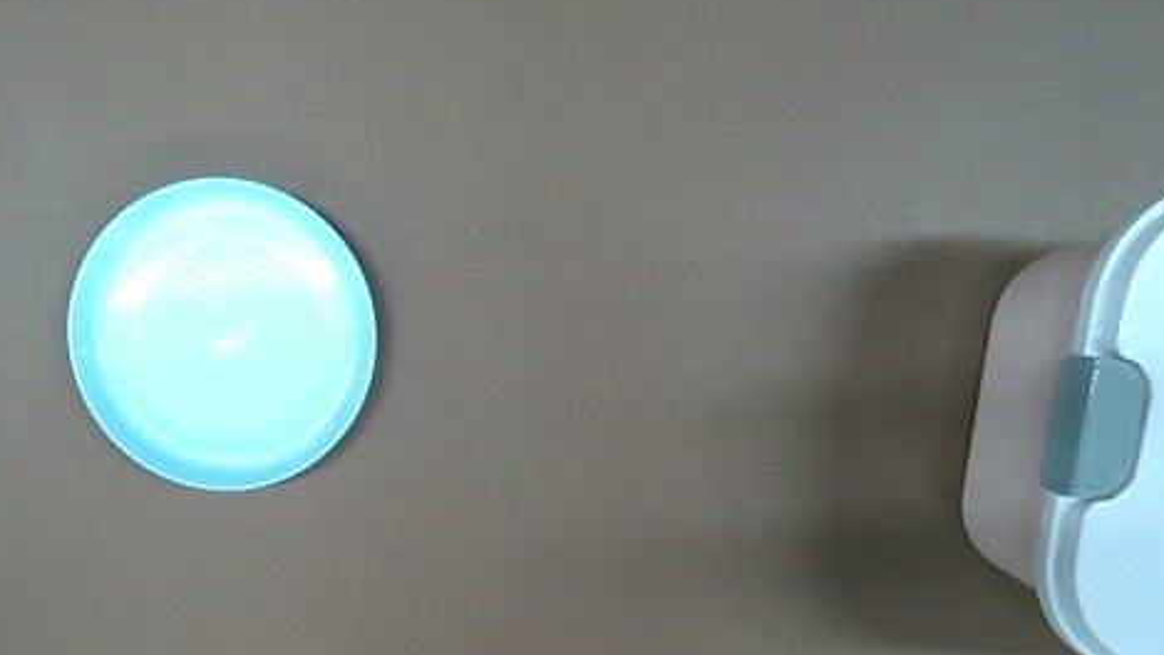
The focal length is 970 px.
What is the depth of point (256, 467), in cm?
59.4
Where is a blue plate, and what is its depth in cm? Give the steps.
Pixel: (224, 311)
Edges: (222, 179), (222, 490)
Span in the image = 490 - 179 = 311 px
True span ≈ 18.6 cm
Depth = focal length · true span / span in the image = 970 · 18.6 / 311 = 58.0 cm
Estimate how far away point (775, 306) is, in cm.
58.4
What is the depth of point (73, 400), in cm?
60.1
